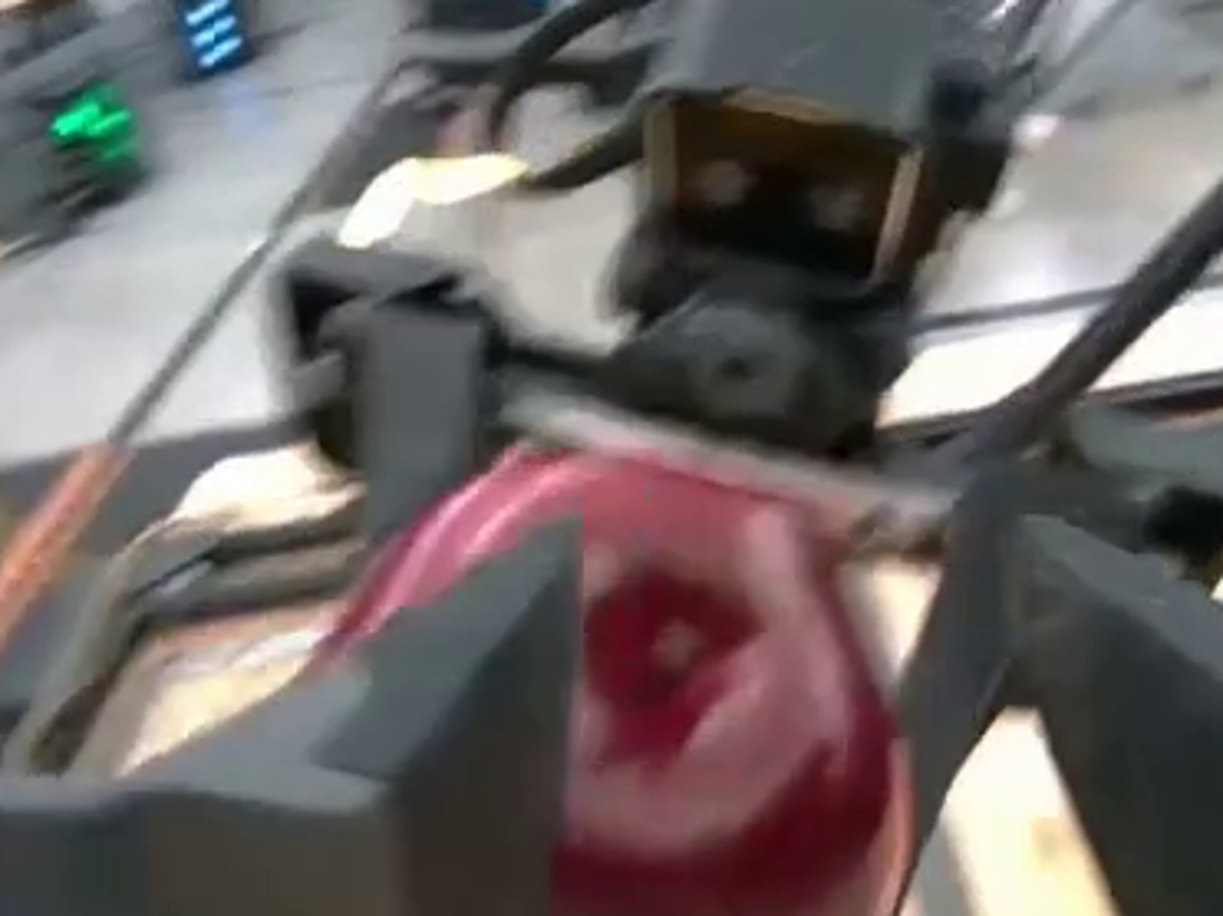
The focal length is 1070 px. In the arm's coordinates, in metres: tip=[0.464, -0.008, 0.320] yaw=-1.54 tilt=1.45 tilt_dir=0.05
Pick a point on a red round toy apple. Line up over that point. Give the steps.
Red round toy apple: pixel (736, 812)
Spot straight below the gripper: (814, 704)
Gap right in the picture ≈ -0.009 m
Gap up in the picture ≈ -0.009 m
Picture right, in the arm's axes = (cos(yaw), sin(yaw)) = (cos(-1.54), sin(-1.54)) = (0.031, -1.000)
Picture up, in the arm's axes = (-sin(yaw), cos(yaw)) = (1.000, 0.031)
Move = gap right * picture right + gap up * picture up = -0.009 * (0.031, -1.000) + (-0.009) * (1.000, 0.031) = (-0.009, 0.009) m
Goal = tip + move = (0.464, -0.008) + (-0.009, 0.009) = (0.455, 0.001) m
Distance to move = sqrt((-0.009)^2 + 0.009^2) = 0.013 m
Lined up to begin with (within 0.02 m)? 0.013 < 0.02, so yes
